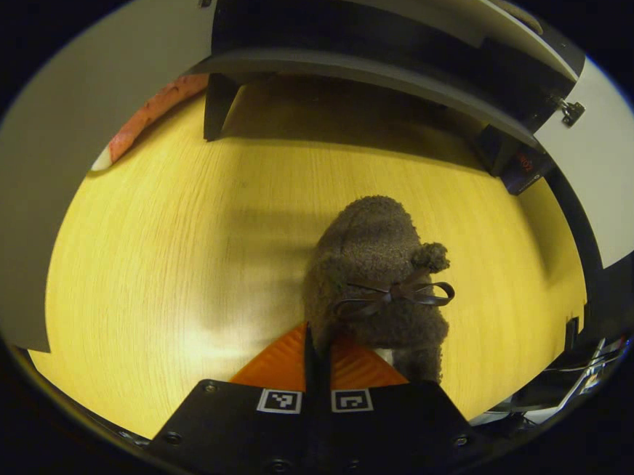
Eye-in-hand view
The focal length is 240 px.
Operator: From the camera, how far is the surface at (351, 384)?
1: 276 mm
2: 149 mm
3: 513 mm
4: 80 mm
Robot: 4
Operator: How far is the surface at (246, 237) from where the picture was taken?
1: 132 mm
2: 89 mm
3: 196 mm
4: 60 mm
Robot: 3
Operator: From this vantage point, how far off is the surface at (280, 181)?
1: 229 mm
2: 841 mm
3: 439 mm
4: 1612 mm
Robot: 1
Operator: What's the as-the-crow-flies distance from the surface at (224, 100) to the surface at (435, 99)?
1: 352 mm
2: 219 mm
3: 567 mm
Robot: 2
Operator: Farther one, the surface at (435, 99) or the surface at (224, 100)?
1: the surface at (435, 99)
2: the surface at (224, 100)
Robot: 2
Operator: Which one is closer to the lens, the surface at (283, 333) or the surface at (292, 220), in this image?
1: the surface at (283, 333)
2: the surface at (292, 220)
Robot: 1
